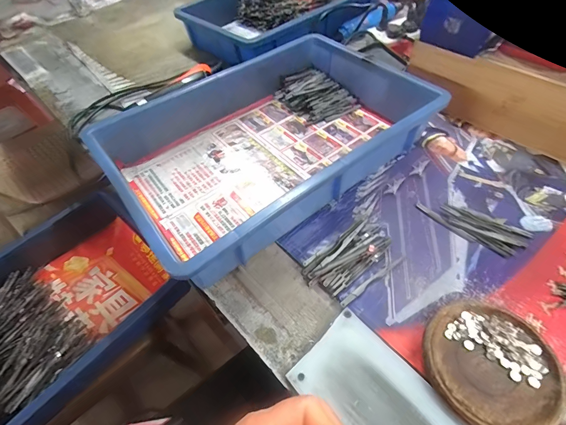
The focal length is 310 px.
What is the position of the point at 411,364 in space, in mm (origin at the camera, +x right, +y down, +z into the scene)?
(121, 144, 290)

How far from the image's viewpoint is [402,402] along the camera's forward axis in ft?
0.89

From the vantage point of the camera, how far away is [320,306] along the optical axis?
332 mm

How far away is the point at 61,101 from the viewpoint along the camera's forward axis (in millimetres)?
617

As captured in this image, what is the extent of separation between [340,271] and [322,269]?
21mm

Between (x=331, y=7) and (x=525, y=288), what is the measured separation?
0.63 m

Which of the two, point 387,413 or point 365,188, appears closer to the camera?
point 387,413

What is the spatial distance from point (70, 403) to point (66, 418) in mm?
38

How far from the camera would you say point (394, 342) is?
0.30 m

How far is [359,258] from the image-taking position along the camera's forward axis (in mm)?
355

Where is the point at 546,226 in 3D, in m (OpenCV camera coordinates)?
(0.327, 0.017, 0.380)

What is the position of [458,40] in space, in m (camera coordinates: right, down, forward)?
(0.255, -0.249, 0.444)

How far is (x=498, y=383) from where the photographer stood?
275mm

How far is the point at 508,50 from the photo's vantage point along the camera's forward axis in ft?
1.46

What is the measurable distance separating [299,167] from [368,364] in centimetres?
27.7

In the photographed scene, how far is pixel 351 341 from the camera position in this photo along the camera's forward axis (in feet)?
0.99

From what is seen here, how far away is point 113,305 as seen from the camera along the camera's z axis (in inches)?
20.83

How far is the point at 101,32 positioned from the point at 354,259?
0.96 meters

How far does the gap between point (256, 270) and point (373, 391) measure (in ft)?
0.56

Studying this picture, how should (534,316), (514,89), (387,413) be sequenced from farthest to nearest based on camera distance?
(514,89) > (534,316) > (387,413)

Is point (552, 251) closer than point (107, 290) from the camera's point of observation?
Yes

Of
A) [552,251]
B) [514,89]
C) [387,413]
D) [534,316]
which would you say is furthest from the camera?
[514,89]

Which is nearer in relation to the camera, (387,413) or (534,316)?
(387,413)
